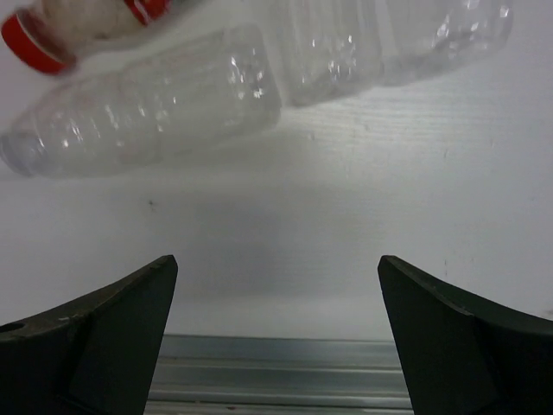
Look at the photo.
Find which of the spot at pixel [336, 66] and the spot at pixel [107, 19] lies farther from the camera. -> The spot at pixel [336, 66].
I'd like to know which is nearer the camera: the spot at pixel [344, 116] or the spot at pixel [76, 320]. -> The spot at pixel [76, 320].
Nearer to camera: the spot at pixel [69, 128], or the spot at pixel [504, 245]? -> The spot at pixel [69, 128].
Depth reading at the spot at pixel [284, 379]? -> 11.9 in.
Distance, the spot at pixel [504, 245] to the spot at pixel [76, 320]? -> 11.7 in.
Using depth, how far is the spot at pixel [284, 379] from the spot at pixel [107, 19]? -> 12.1 in.
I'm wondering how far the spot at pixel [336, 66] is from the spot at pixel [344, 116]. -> 1.4 in.
